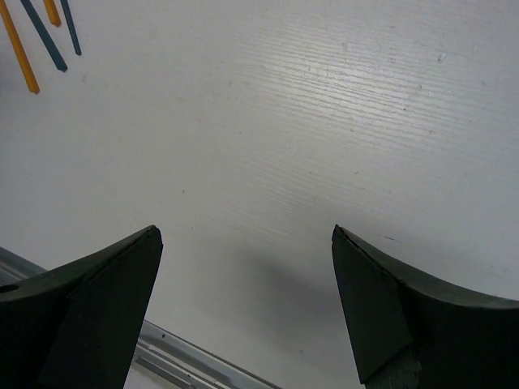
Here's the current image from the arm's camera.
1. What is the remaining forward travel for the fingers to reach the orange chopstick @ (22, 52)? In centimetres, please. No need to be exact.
22 centimeters
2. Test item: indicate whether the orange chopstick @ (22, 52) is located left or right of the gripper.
left
